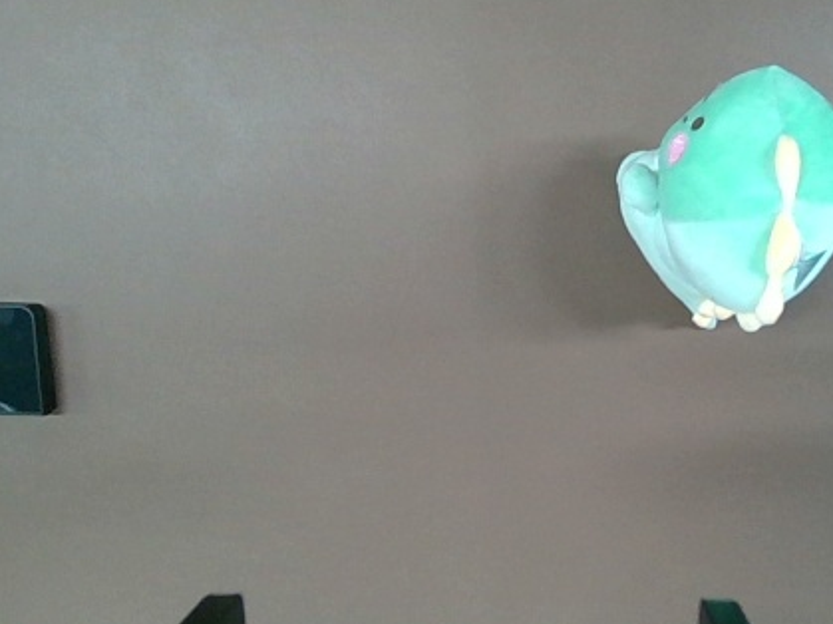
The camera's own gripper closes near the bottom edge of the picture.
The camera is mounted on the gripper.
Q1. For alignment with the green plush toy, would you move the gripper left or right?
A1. The answer is right.

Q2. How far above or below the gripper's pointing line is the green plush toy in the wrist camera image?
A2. Estimate: 99 mm up.

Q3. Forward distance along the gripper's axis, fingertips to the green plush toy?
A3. Approximately 231 mm.

